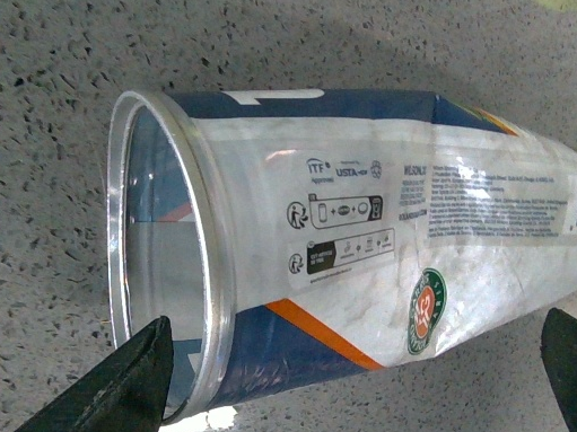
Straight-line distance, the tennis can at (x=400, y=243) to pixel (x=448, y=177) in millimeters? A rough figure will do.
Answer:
32 mm.
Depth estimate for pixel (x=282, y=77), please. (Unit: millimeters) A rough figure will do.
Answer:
166 mm.
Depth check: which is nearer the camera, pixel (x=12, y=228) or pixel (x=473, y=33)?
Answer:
Pixel (x=12, y=228).
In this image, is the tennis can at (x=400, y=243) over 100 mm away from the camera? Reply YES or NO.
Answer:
YES.
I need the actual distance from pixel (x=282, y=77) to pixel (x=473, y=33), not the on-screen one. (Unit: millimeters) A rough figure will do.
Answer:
121 mm.
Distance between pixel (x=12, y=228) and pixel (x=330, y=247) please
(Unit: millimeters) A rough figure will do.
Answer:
86 mm.
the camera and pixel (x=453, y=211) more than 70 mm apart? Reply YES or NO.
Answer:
YES.
